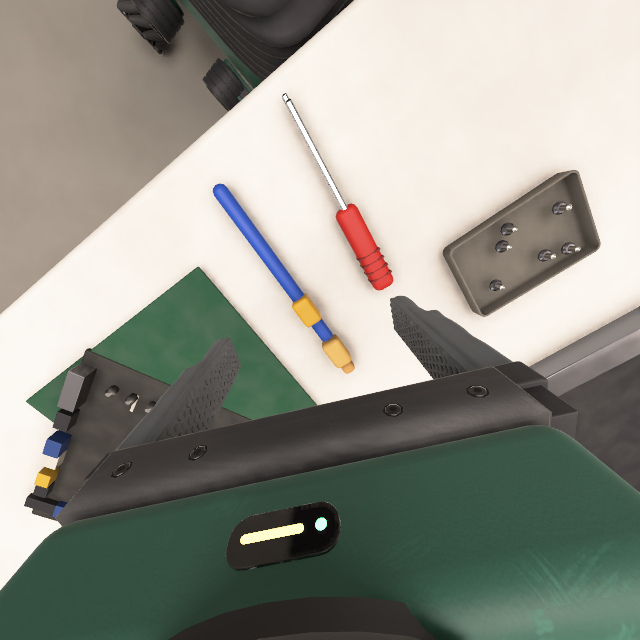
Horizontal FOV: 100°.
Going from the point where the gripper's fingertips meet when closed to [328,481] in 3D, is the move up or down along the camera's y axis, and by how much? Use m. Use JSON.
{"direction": "down", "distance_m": 0.022}

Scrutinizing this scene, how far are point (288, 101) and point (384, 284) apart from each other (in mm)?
205

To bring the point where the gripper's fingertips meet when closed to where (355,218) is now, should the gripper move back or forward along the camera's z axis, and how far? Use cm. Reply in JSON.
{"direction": "forward", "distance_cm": 10.4}

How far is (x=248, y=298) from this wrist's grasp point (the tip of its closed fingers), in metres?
0.18

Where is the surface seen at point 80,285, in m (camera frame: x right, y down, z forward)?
(-0.289, -0.042, 0.324)

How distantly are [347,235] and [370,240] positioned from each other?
0.086 feet

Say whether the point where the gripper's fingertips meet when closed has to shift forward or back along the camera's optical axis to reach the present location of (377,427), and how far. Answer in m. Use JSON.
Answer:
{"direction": "back", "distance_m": 0.124}

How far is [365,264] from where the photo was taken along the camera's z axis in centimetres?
30.8

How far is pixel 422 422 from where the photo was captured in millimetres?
60

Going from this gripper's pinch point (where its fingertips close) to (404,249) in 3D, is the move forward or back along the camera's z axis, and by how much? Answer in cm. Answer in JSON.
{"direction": "forward", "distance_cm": 13.7}

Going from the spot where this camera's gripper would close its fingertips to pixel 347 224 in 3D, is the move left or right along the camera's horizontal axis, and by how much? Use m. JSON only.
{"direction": "right", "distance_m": 0.035}

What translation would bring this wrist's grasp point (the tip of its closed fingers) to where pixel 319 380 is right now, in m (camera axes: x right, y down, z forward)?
(0.004, 0.076, 0.194)

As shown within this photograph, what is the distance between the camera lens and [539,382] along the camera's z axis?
7.7 cm

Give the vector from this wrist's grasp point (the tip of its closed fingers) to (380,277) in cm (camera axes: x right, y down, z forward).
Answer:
(7.5, -5.9, 12.7)

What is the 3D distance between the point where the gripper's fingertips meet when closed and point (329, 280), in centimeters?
15.8

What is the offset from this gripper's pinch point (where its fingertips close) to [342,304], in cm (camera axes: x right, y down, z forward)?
(3.4, -2.9, 15.7)

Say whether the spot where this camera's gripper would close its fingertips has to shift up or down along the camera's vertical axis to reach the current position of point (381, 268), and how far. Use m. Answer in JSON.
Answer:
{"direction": "up", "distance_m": 0.069}

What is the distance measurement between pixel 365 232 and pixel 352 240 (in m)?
0.02

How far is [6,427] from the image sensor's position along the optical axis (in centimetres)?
38.9

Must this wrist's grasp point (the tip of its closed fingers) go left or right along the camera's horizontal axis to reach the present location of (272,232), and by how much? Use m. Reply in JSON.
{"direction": "left", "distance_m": 0.050}
